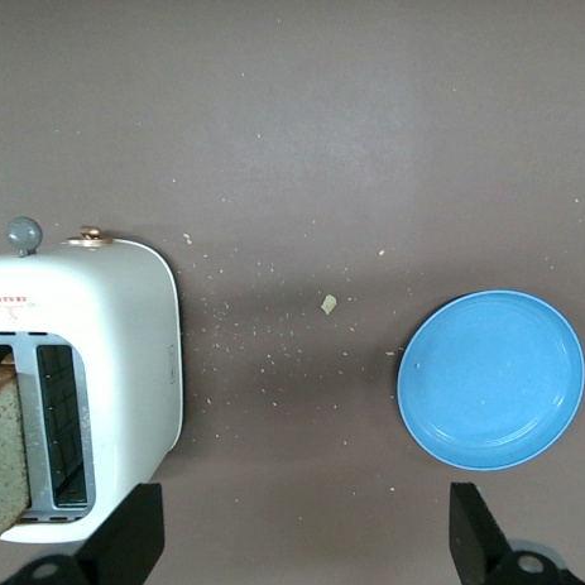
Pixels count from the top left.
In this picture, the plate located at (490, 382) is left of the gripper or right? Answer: Right
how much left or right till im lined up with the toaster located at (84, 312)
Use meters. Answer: Left 0.168 meters
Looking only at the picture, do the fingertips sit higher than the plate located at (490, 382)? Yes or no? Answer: No
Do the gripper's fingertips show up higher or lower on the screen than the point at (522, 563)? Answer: Higher
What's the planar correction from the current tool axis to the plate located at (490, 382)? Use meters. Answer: Right 0.173 meters; down 0.049 meters
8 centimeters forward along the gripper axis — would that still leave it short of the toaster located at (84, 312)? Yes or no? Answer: Yes
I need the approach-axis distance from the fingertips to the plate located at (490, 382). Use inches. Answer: Roughly 14.1 inches
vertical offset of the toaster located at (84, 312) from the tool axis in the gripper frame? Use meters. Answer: Up 0.044 meters
